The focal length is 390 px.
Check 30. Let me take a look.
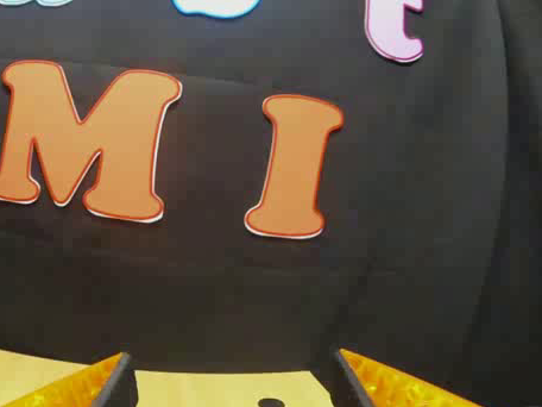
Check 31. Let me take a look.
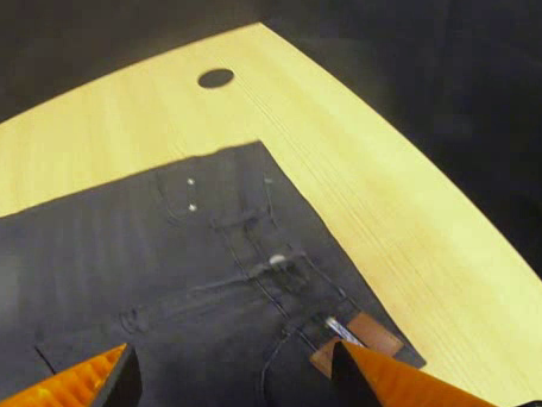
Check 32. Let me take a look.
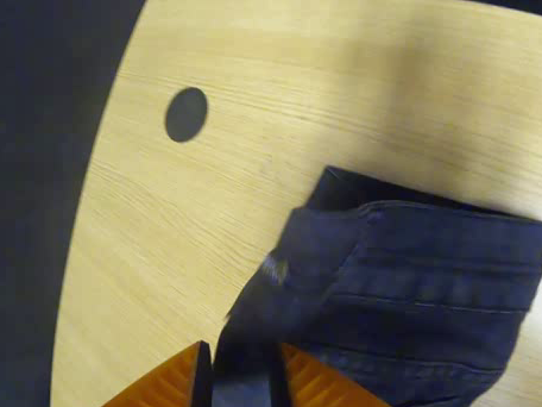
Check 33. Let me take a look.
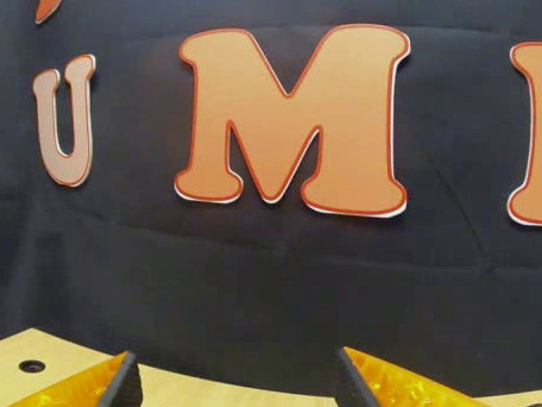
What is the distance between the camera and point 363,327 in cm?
~27.1 centimeters

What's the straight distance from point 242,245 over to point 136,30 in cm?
~24.4 centimeters

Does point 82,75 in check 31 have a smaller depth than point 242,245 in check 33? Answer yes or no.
No

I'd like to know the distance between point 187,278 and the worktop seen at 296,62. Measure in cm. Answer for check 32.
~21.6 centimeters

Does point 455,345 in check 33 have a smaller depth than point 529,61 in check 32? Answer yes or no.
No

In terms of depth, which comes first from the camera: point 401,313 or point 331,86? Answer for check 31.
Point 401,313

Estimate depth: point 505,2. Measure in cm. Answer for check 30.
~71.7 centimeters

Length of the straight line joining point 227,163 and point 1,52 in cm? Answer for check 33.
~41.6 centimeters

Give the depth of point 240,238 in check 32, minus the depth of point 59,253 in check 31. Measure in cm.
-5.5 centimeters

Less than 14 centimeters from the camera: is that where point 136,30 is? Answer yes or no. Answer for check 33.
No

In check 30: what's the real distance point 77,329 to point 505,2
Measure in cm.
~134.3 centimeters

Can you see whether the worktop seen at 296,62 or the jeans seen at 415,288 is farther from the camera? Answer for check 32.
The worktop

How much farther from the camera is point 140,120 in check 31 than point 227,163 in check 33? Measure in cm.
20.0 centimeters

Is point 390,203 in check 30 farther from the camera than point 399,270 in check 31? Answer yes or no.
Yes

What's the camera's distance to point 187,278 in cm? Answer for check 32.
~30.9 centimeters

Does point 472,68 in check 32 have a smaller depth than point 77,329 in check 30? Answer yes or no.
Yes

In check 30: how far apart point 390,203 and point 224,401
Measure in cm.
~57.8 centimeters

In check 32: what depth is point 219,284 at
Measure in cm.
~29.1 centimeters

